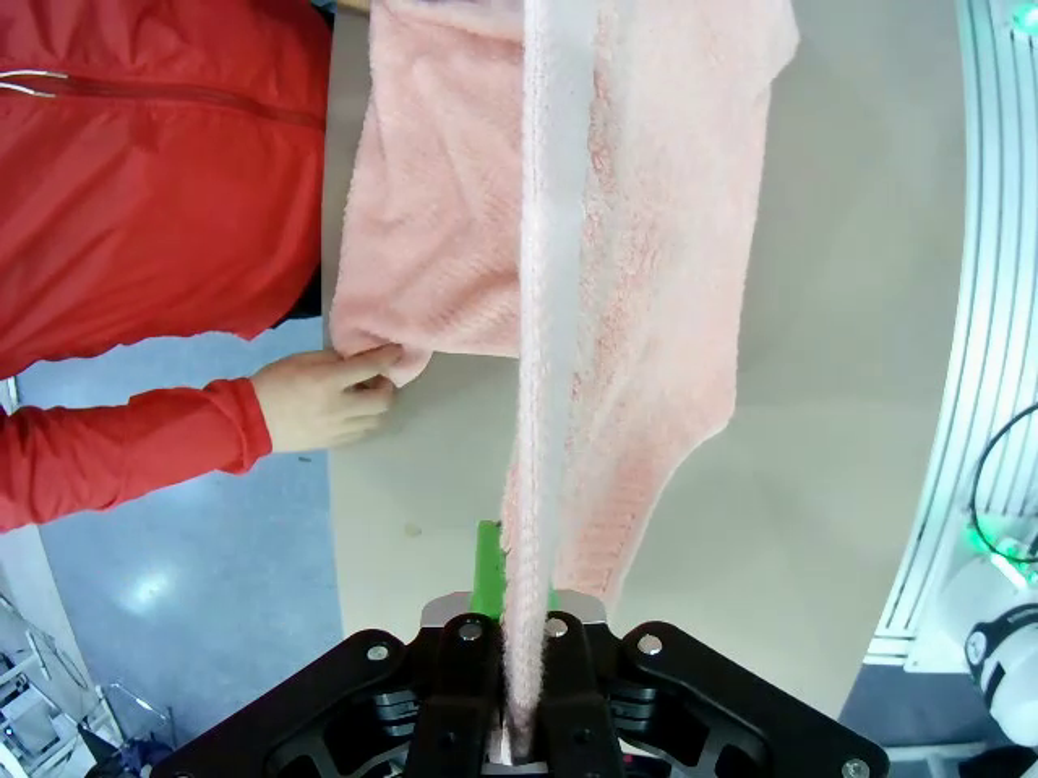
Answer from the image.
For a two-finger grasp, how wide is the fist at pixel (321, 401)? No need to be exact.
approximately 9 cm

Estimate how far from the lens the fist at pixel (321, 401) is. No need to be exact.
approximately 51 cm

